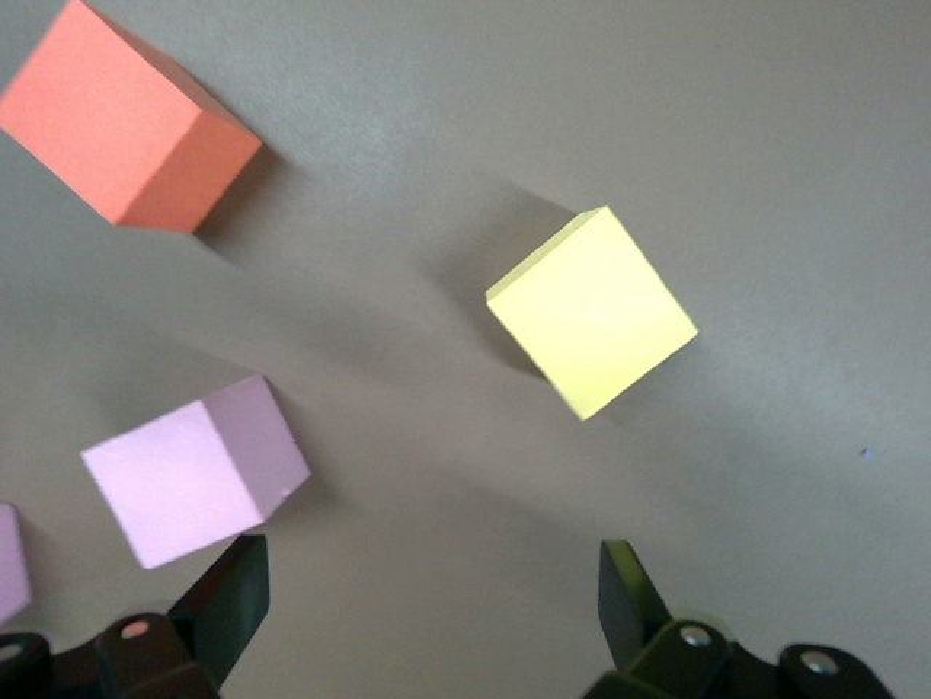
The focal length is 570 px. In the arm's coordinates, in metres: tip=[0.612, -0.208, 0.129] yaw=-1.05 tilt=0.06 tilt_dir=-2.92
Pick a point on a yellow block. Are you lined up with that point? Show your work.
Yellow block: at (586, 306)
Spot straight below the gripper: (455, 436)
Offset right in the image ~ 0.057 m
Offset up in the image ~ 0.071 m
Image right, in the arm's axes = (cos(yaw), sin(yaw)) = (cos(-1.05), sin(-1.05)) = (0.498, -0.867)
Image up, in the arm's axes = (-sin(yaw), cos(yaw)) = (0.867, 0.498)
Move = offset right * image right + offset up * image up = 0.057 * (0.498, -0.867) + 0.071 * (0.867, 0.498) = (0.090, -0.014) m
Goal = tip + move = (0.612, -0.208) + (0.090, -0.014) = (0.702, -0.222) m
Distance to move = sqrt(0.090**2 + (-0.014)**2) = 0.091 m
Lined up (within 0.02 m)? 0.091 >= 0.02, so no
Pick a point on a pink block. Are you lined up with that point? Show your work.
Pink block: at (205, 472)
Spot straight below the gripper: (455, 436)
Offset right in the image ~ -0.103 m
Offset up in the image ~ 0.004 m
Image right, in the arm's axes = (cos(yaw), sin(yaw)) = (cos(-1.05), sin(-1.05)) = (0.498, -0.867)
Image up, in the arm's axes = (-sin(yaw), cos(yaw)) = (0.867, 0.498)
Move = offset right * image right + offset up * image up = -0.103 * (0.498, -0.867) + 0.004 * (0.867, 0.498) = (-0.048, 0.091) m
Goal = tip + move = (0.612, -0.208) + (-0.048, 0.091) = (0.564, -0.117) m
Distance to move = sqrt((-0.048)**2 + 0.091**2) = 0.103 m
Lined up (within 0.02 m)? 0.103 >= 0.02, so no
